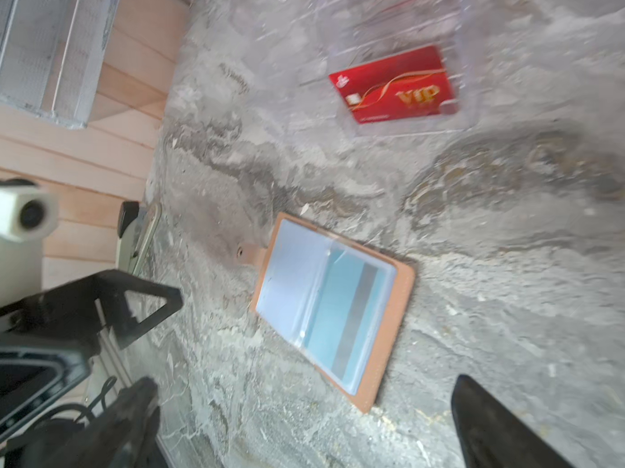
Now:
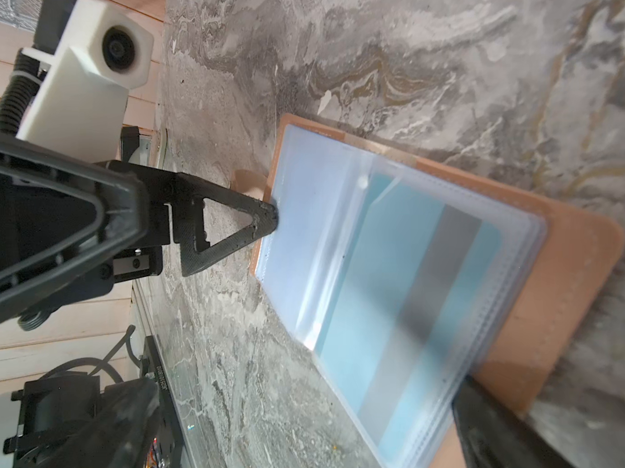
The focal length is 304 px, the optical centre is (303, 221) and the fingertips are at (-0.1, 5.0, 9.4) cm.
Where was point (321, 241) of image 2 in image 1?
[305, 285]
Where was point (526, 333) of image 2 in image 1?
[391, 310]
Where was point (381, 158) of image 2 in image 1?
[335, 241]
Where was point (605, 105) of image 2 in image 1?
[410, 230]
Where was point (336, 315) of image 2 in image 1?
[317, 320]
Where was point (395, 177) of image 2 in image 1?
[344, 250]
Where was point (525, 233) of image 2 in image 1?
[391, 273]
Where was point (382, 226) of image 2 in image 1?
[337, 274]
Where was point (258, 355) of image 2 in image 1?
[256, 366]
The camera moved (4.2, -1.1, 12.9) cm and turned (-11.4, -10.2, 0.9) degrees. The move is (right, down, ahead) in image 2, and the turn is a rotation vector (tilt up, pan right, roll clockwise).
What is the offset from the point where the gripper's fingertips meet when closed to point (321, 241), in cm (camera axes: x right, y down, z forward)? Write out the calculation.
Match in image 1: (305, 285)
Lens distortion: small
Without the rotation = (305, 285) rotated by (11.4, 10.2, -0.9) degrees = (360, 224)
Parallax in x = 360 − 321 = 39 px
Pixels from centre = 360 − 303 = 57 px
Depth = (focal length × move right − pixels from centre × move ahead) ÷ parallax = (304 × 4.2 − 57 × 12.9) ÷ 39 = (1276.8 − 735.3) ÷ 39 = 541.5 ÷ 39 = 13.9 cm
Right of the camera = (x − centre x) × depth ÷ focal length = (321 − 303) × 13.9 ÷ 304 = 0.8 cm
Down from the camera = (y − centre y) × depth ÷ focal length = (241 − 221) × 13.9 ÷ 304 = 0.9 cm
Offset = (right, down, depth) − fingertips = (0.8, 0.9, 13.9) − (-0.1, 5.0, 9.4) = (0.9, -4.1, 4.5) cm
Is that point where the fingertips would close? no
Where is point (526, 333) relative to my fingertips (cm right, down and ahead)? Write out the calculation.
Match in image 1: (391, 310)
Lens distortion: small
Without the rotation = (391, 310) rotated by (11.4, 10.2, -0.9) degrees = (450, 249)
Parallax in y = 249 − 333 = -84 px
Pixels from centre = 249 − 221 = 28 px
Depth = (focal length × move down − pixels from centre × move ahead) ÷ parallax = (304 × (-1.1) − 28 × 12.9) ÷ (-84) = (-334.4 − 361.2) ÷ (-84) = -695.6 ÷ (-84) = 8.3 cm
Right of the camera ≈ 6.1 cm
Down from the camera ≈ 2.9 cm
Offset = (right, down, depth) − fingertips = (6.1, 2.9, 8.3) − (-0.1, 5.0, 9.4) = (6.2, -2.1, -1.1) cm
Is that point where the fingertips would close? no
